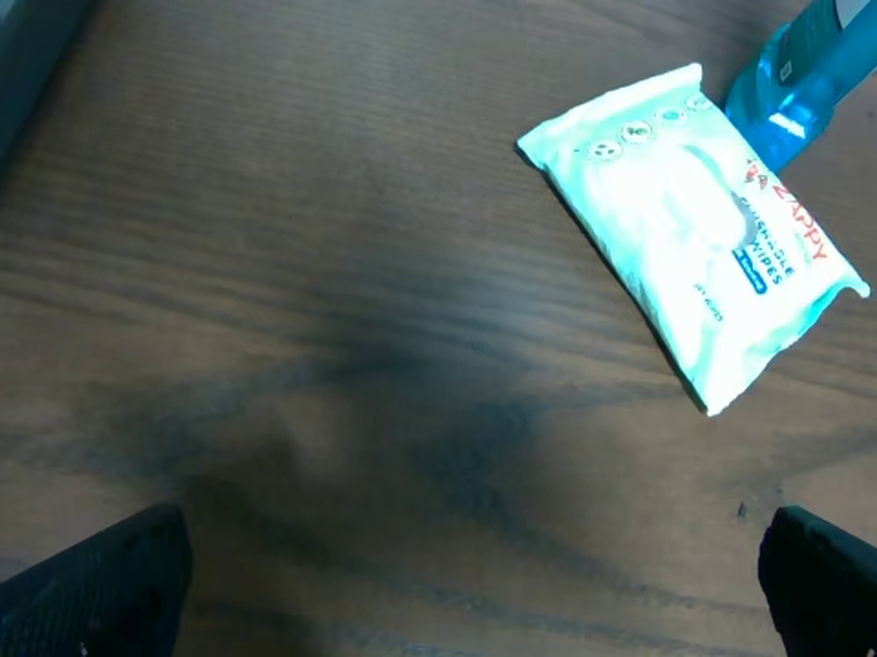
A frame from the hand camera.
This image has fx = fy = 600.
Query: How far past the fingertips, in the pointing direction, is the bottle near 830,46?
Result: about 17.2 centimetres
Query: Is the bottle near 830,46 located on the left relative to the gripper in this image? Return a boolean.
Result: false
